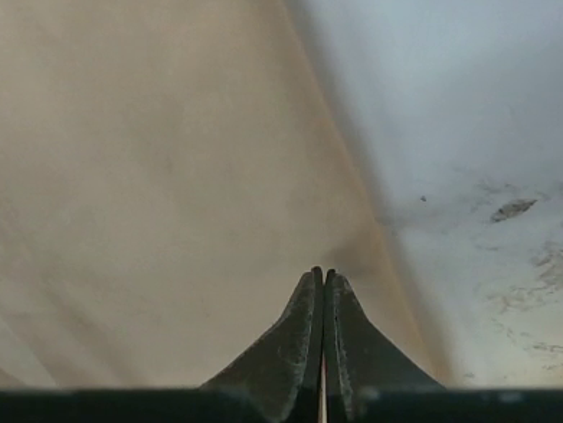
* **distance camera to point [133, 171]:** 16 cm
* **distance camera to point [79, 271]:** 19 cm
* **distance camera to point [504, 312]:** 18 cm
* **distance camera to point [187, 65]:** 14 cm
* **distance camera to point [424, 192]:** 15 cm
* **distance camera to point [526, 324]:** 18 cm
